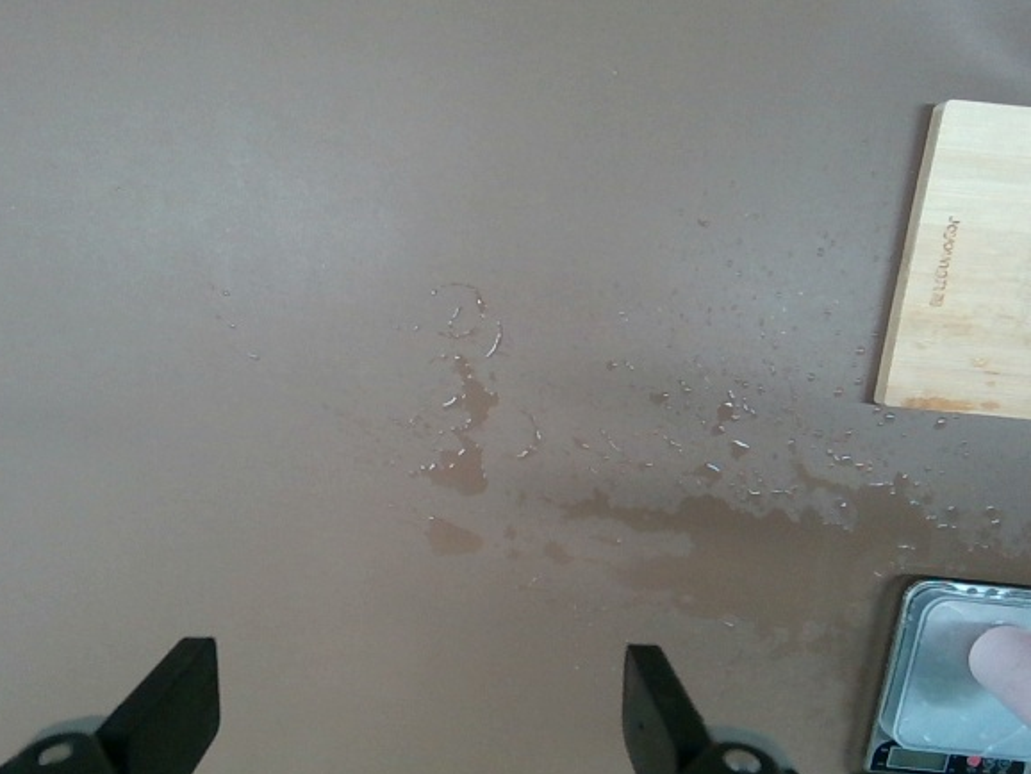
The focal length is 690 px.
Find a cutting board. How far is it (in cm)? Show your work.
Pixel: (956, 341)
Edge pixels: (952, 411), (978, 104)
Size in pixels = √((978 − 952)² + (411 − 104)²) = 308 px
Physical size ≈ 24.0 cm
Depth = focal length × physical size / size in pixels = 690 × 24.0 / 308 = 53.8 cm
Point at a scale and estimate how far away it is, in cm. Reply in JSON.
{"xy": [946, 733], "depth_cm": 59.8}
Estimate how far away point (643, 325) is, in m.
0.571
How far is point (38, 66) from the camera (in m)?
0.533
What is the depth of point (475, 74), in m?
0.535
